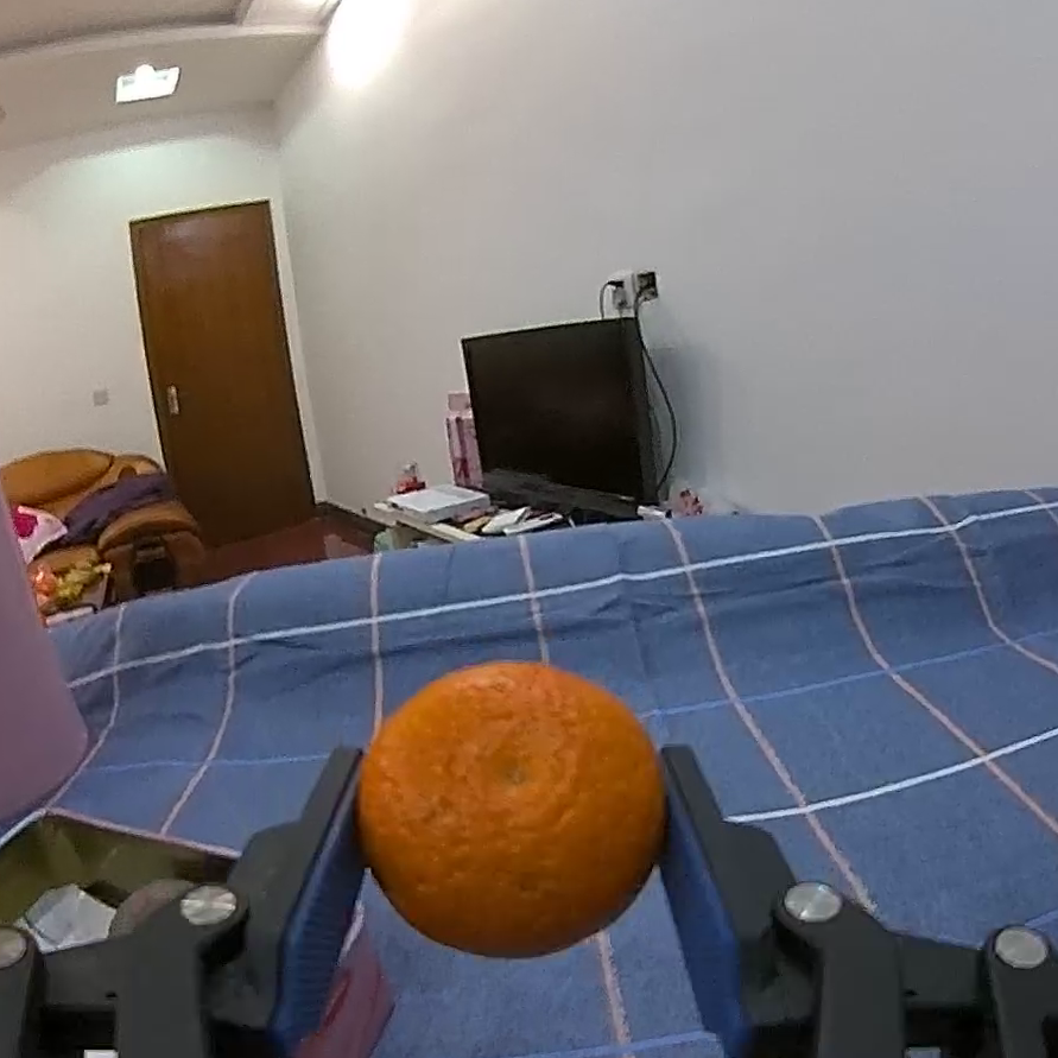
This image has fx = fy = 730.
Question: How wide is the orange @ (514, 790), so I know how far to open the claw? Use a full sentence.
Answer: To fit around the orange @ (514, 790), the fingers should spread 4cm.

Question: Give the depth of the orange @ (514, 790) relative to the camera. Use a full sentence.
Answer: Relative to the camera, the orange @ (514, 790) sits at a depth of 9cm.

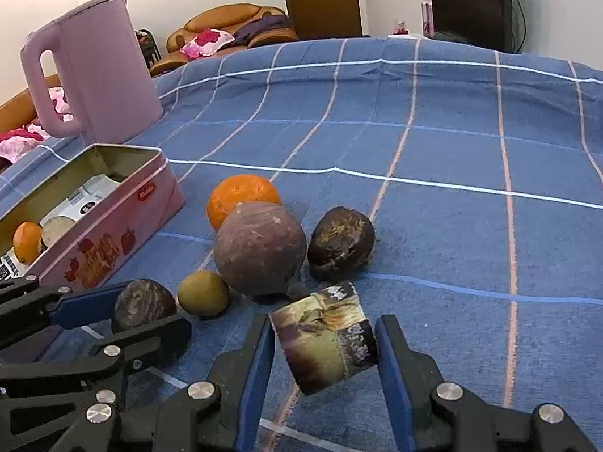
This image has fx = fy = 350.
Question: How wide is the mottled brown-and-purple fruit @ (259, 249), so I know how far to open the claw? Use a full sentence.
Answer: To fit around the mottled brown-and-purple fruit @ (259, 249), the fingers should spread 4cm.

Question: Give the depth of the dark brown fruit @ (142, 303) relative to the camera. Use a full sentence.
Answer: Relative to the camera, the dark brown fruit @ (142, 303) sits at a depth of 15cm.

